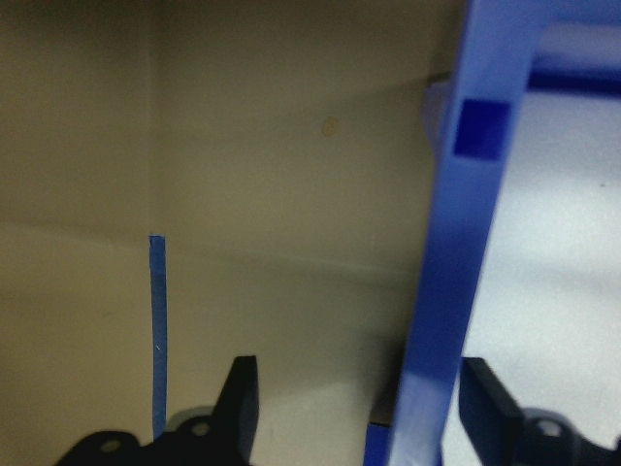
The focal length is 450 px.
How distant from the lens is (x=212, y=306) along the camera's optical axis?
0.859ft

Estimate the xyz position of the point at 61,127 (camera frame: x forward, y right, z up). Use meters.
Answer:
(0.248, -0.140, 0.058)

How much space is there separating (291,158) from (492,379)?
5.58 inches

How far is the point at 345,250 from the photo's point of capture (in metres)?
0.236

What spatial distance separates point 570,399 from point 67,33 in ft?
1.033

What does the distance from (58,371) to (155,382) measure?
0.233ft

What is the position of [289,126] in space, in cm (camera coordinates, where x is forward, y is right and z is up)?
(22.4, -1.2, 5.3)

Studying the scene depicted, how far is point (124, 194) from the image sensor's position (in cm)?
25.2

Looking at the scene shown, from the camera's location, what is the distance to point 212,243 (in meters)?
0.250

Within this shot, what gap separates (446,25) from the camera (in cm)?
20.0

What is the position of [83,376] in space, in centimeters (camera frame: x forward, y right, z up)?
(29.7, -15.3, -9.5)

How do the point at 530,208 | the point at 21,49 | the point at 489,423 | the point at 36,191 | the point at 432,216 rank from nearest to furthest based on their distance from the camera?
1. the point at 432,216
2. the point at 489,423
3. the point at 530,208
4. the point at 21,49
5. the point at 36,191

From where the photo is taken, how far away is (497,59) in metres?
0.077

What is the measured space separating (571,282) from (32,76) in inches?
11.52

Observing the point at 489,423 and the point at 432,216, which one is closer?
the point at 432,216

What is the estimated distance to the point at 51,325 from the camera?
0.290 meters

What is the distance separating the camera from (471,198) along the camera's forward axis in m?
0.085

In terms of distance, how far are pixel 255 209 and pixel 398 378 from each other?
0.123 meters

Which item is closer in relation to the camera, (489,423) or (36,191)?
(489,423)

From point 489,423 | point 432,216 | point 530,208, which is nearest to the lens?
point 432,216

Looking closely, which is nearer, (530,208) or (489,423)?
(489,423)

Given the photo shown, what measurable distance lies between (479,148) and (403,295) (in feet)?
0.535

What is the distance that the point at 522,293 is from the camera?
0.692ft
